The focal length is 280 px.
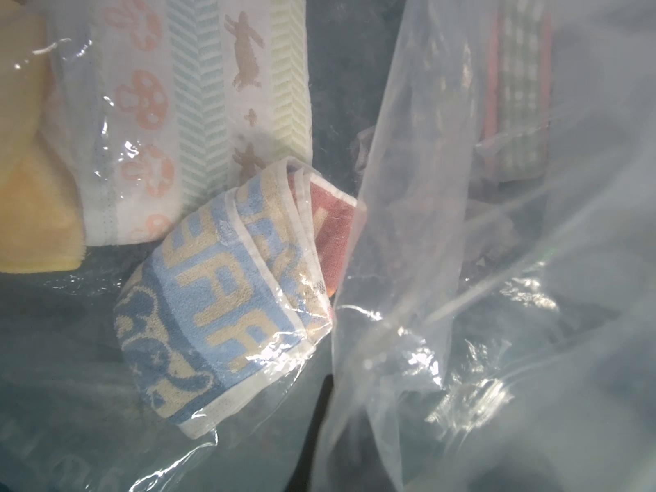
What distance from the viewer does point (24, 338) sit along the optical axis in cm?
17.6

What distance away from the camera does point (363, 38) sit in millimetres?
281

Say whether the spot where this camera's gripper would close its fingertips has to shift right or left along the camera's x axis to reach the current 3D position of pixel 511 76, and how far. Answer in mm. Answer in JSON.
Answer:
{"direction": "right", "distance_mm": 220}

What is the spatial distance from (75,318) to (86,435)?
0.253 ft

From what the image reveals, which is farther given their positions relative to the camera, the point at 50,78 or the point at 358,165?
the point at 358,165

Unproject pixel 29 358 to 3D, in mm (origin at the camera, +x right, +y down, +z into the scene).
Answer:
(-183, 65, 178)

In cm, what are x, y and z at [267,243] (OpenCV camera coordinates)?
(-4.1, -0.2, 19.0)

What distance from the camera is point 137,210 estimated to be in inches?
7.51

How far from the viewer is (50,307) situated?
180 millimetres

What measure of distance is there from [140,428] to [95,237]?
0.135 meters

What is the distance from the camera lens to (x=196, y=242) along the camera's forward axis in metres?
0.190

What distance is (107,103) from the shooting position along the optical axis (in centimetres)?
17.4

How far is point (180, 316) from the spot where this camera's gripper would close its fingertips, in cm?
14.0

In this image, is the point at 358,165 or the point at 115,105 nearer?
the point at 115,105

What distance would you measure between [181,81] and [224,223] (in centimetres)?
9.8

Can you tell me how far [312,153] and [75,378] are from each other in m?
0.228

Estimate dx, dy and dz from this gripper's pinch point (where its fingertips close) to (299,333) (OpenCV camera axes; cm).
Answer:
(-2.5, 1.2, 10.9)

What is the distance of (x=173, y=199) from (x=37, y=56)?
0.313 ft

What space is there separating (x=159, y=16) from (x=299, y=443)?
355 millimetres

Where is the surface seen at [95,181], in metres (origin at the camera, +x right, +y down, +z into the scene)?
(-0.146, -0.038, 0.179)

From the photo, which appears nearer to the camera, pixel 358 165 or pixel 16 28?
pixel 16 28

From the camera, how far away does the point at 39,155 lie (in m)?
0.166

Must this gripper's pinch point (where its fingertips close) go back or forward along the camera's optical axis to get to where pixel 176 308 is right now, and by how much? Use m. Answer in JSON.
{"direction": "forward", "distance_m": 0.094}

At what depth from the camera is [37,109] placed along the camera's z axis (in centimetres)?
16.2

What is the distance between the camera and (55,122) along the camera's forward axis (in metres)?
0.167
